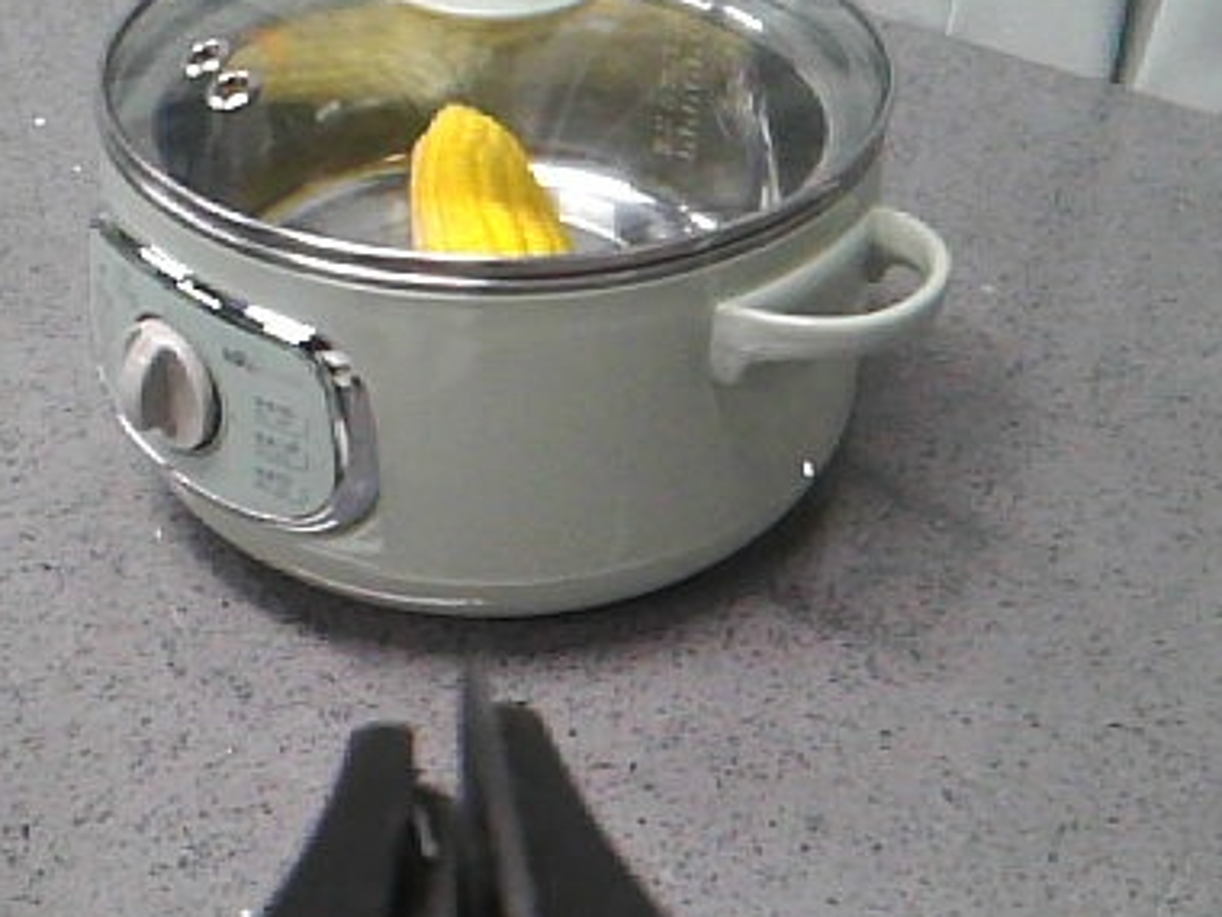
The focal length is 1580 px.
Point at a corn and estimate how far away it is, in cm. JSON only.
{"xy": [477, 201], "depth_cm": 50.4}
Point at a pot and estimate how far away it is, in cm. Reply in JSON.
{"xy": [426, 429], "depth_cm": 41.4}
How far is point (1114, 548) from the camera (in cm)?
50.7
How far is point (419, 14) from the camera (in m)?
0.451
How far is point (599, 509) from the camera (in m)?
0.434
